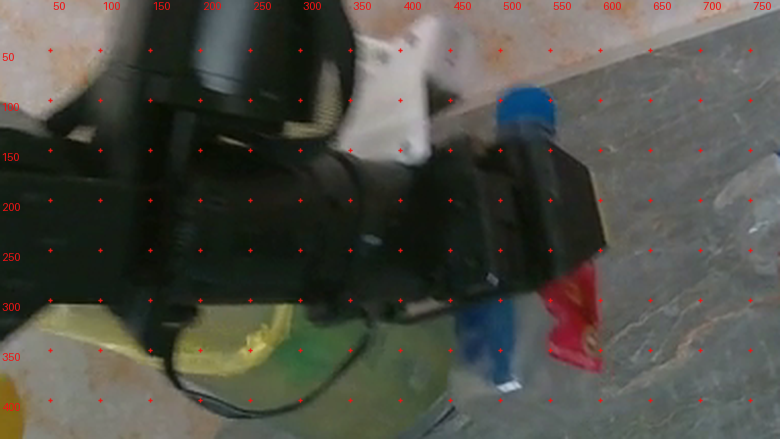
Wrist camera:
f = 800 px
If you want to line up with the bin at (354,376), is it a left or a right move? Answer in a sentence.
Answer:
It's left for the bin at (354,376).
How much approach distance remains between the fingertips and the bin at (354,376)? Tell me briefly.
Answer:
315 millimetres ahead.
